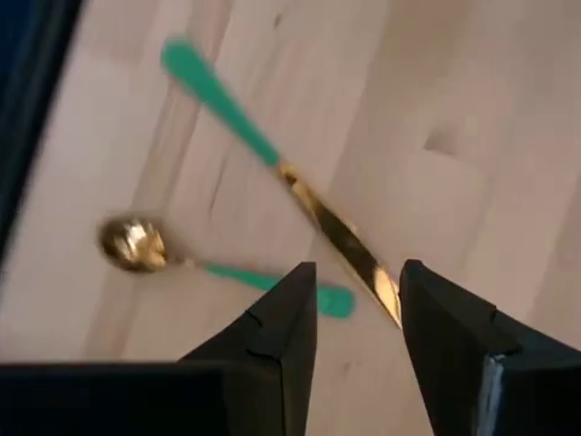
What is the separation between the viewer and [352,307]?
0.245 m

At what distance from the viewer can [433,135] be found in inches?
9.29

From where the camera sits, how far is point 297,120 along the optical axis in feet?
0.809

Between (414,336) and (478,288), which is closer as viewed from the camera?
(414,336)

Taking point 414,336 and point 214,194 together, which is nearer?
point 414,336

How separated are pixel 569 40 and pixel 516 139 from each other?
68 millimetres

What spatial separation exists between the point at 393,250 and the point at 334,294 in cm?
4.7

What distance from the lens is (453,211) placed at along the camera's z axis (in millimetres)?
236

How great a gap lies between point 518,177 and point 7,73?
1.103 feet

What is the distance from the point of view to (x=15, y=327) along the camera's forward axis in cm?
27.7

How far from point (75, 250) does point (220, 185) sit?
0.107m

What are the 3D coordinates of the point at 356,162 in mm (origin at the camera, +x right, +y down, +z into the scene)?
(42, -34, 242)

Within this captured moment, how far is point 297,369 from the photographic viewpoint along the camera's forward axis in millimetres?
72

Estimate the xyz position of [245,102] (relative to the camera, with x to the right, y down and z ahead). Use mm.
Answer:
(-28, -73, 250)

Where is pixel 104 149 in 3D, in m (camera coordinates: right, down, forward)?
(-0.121, -0.045, 0.264)

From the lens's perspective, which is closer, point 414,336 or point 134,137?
point 414,336

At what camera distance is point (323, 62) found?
0.799ft

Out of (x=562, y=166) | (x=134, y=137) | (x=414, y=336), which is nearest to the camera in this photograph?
(x=414, y=336)

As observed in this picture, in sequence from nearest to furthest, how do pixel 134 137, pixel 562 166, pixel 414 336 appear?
pixel 414 336 → pixel 562 166 → pixel 134 137

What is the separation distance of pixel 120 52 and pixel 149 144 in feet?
0.206

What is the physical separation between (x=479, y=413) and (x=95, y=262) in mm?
261

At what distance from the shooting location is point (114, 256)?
0.256 metres

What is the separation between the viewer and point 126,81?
26.1cm
